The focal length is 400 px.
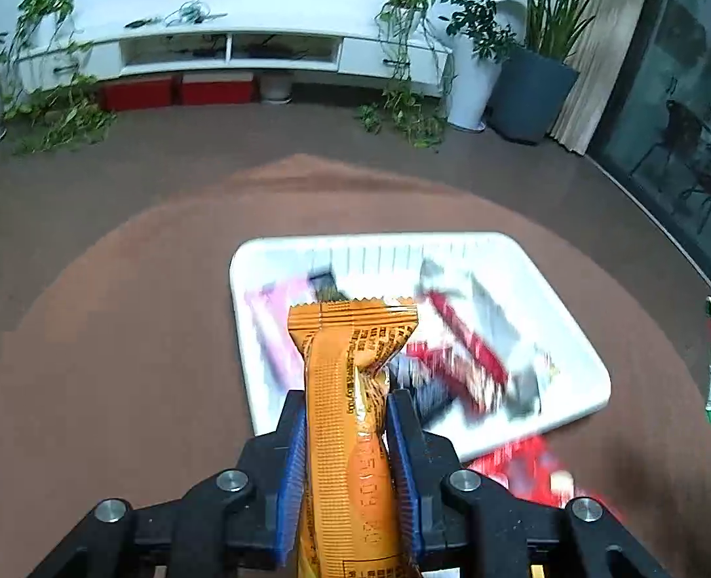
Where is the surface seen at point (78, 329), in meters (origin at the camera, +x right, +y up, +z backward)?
(-0.224, -0.031, -0.271)

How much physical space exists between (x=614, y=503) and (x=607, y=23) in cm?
256.8

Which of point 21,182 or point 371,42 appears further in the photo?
point 371,42

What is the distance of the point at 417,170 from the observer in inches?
61.84

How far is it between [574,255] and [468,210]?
0.156 metres

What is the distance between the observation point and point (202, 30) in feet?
4.483

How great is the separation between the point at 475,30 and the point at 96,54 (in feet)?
5.721

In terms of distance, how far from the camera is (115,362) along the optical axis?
0.857ft

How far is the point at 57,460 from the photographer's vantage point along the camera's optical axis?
198 millimetres

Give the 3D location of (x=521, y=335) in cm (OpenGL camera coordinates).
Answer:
(15.4, -4.2, -35.3)

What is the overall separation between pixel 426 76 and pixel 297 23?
0.664 meters

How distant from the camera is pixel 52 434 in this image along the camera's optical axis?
0.685 ft

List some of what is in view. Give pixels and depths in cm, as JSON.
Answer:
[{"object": "TV cabinet", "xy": [229, 52], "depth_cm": 149.5}, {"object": "long orange snack bar", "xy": [354, 471], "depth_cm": 9.0}, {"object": "brown round table", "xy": [98, 340], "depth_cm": 27.0}, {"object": "white tray", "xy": [570, 327], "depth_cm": 32.4}]

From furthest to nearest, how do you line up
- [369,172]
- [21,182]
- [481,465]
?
[21,182] → [369,172] → [481,465]

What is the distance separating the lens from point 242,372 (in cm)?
28.0

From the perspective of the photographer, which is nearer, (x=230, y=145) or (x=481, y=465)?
(x=481, y=465)

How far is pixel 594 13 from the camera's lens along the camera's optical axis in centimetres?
159.0

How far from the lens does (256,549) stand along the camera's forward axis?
60 mm
